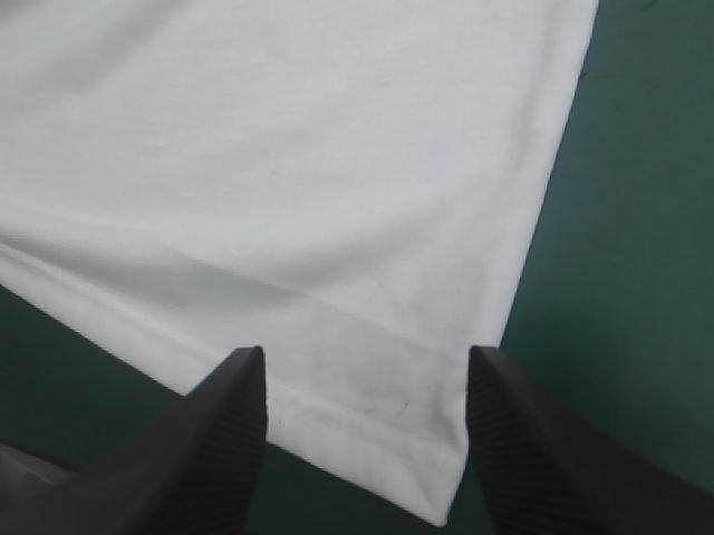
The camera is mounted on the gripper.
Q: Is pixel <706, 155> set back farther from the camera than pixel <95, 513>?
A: Yes.
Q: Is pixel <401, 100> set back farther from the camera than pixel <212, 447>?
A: Yes.
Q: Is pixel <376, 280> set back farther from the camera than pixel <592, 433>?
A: Yes.
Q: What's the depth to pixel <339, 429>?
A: Depth: 19.5cm.
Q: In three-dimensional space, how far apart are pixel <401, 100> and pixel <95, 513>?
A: 17.3cm or so.
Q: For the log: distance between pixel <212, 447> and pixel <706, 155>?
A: Approximately 16.9cm.
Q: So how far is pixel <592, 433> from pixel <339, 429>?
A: They're about 12.4cm apart.
